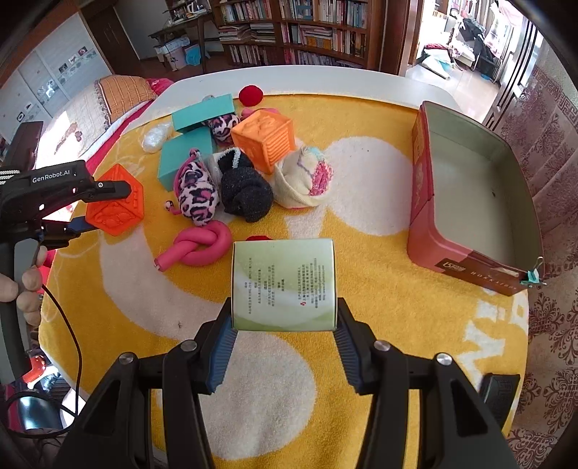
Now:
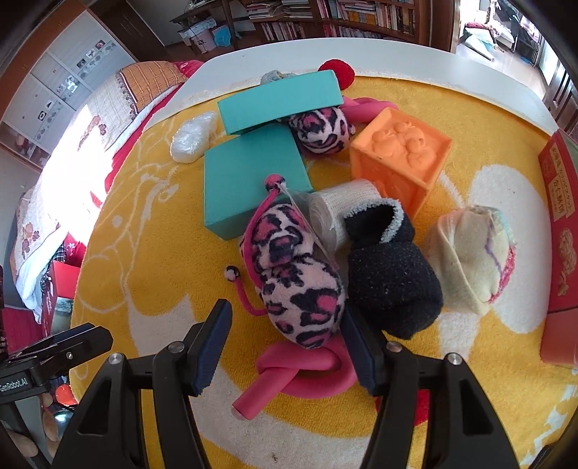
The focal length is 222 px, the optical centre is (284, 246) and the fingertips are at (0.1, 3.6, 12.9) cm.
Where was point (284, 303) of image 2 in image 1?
[186, 195]
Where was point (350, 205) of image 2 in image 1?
[221, 155]
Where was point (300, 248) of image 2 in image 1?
[201, 178]
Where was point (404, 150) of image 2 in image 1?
[257, 128]
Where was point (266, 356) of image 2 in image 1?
[177, 236]
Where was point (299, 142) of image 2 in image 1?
[213, 135]
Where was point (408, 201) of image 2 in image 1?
[259, 153]
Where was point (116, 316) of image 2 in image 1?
[90, 253]
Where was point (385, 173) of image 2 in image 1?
[246, 141]
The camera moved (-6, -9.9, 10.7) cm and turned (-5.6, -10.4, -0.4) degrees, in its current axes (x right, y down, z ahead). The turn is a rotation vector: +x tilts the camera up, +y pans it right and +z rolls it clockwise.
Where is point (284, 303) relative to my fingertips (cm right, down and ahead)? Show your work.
In image 1: (186, 195)
Lens distortion: small
Without the rotation = (186, 195) rotated by (5.6, 10.4, 0.4) degrees = (230, 175)
Shift in y = 175 - 303 = -128 px
Pixels from centre = 175 - 246 = -71 px
Depth = (focal length × move down - pixels from centre × move ahead) / shift = (222 × (-9.9) - (-71) × 10.7) / (-128) = (-2197.8 - (-759.7)) / (-128) = -1438.1 / (-128) = 11.2 cm
Right of the camera = (x - centre x) × depth / focal length = (284 - 284) × 11.2 / 222 = 0.0 cm
Down from the camera = (y - centre y) × depth / focal length = (303 - 246) × 11.2 / 222 = 2.9 cm
From the fingertips = (right, down, depth) - fingertips = (0.0, 2.9, 11.2) - (0.1, 3.6, 12.9) = (-0.1, -0.7, -1.7) cm
Would closing now pinch that exact spot? maybe
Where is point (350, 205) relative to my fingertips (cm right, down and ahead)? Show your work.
In image 1: (221, 155)
Lens distortion: too large to triangulate
Depth by eye ≈ 12.2 cm
Right of the camera ≈ 3.8 cm
Down from the camera ≈ -2.4 cm
From the fingertips = (right, down, depth) - fingertips = (3.8, -2.4, 12.2) - (0.1, 3.6, 12.9) = (3.7, -6.0, -0.7) cm
Would closing now pinch that exact spot? no
